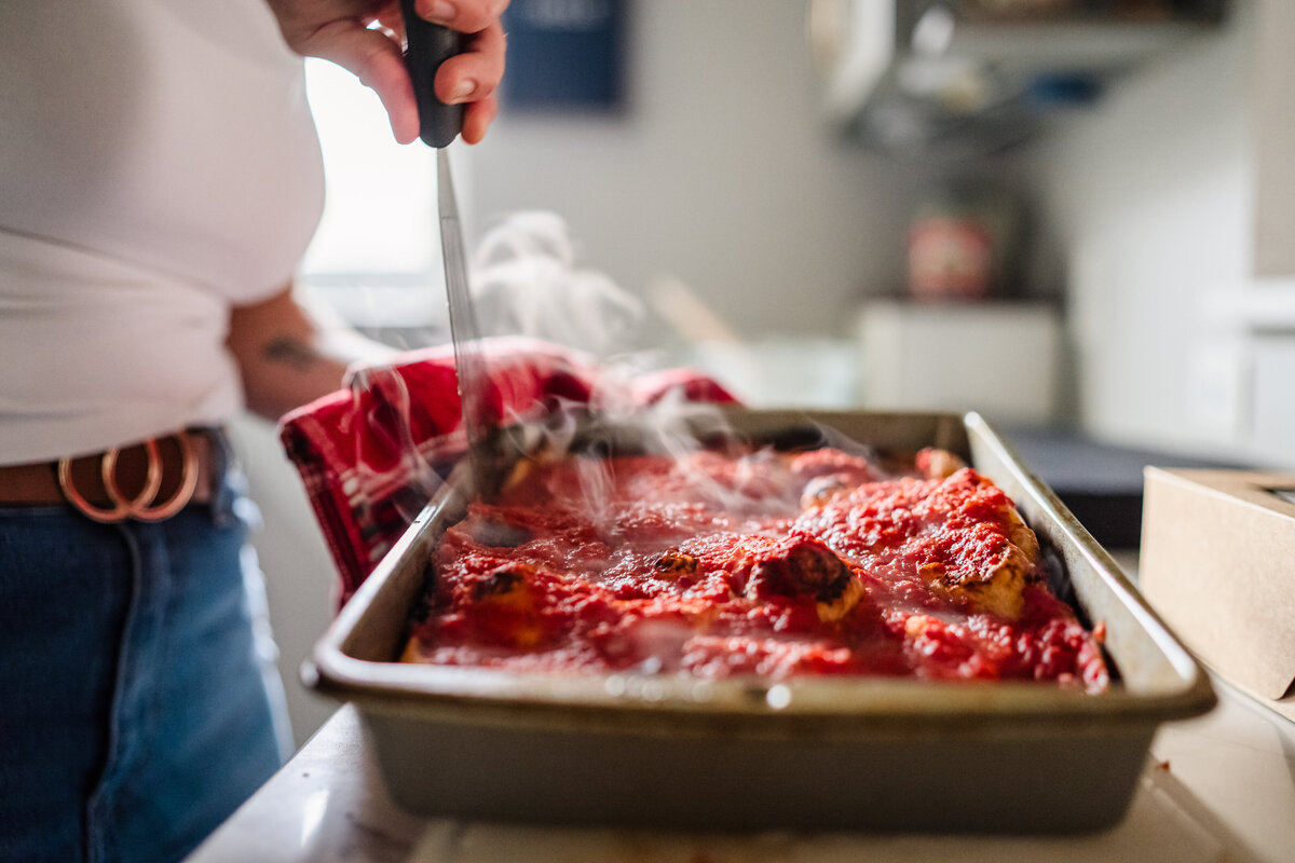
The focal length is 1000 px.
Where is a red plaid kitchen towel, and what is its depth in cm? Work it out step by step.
Location: (426, 435)
Endpoints: (305, 485), (686, 369)
Span in the image = √((686 − 305)² + (485 − 369)²) = 398 px
Physical span ≈ 21.0 cm
Depth = focal length × physical span ÷ span in the image = 1000 × 21.0 ÷ 398 = 52.8 cm
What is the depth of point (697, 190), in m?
1.587
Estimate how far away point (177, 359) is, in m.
0.552
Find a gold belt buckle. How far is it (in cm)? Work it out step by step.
Location: (145, 494)
Endpoints: (65, 497), (196, 475)
Span in the image = √((196 − 65)² + (497 − 475)²) = 133 px
Physical span ≈ 7.2 cm
Depth = focal length × physical span ÷ span in the image = 1000 × 7.2 ÷ 133 = 54.1 cm
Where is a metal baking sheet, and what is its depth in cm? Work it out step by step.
Location: (772, 721)
Endpoints: (318, 688), (1212, 695)
Span in the image = √((1212 − 318)² + (695 − 688)²) = 894 px
Physical span ≈ 26.7 cm
Depth = focal length × physical span ÷ span in the image = 1000 × 26.7 ÷ 894 = 29.9 cm
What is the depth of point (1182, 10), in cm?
90.5
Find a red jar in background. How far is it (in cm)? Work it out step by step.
Location: (963, 245)
Endpoints: (919, 299), (1004, 193)
Span in the image = √((1004 − 919)² + (299 − 193)²) = 136 px
Physical span ≈ 19.2 cm
Depth = focal length × physical span ÷ span in the image = 1000 × 19.2 ÷ 136 = 141.2 cm
